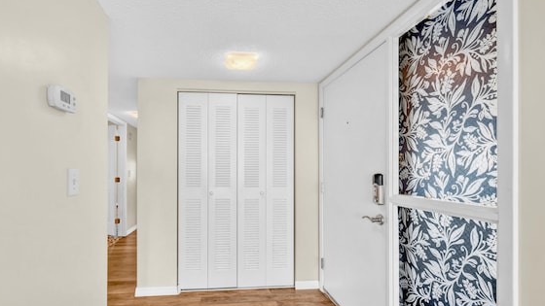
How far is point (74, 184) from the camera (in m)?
1.357
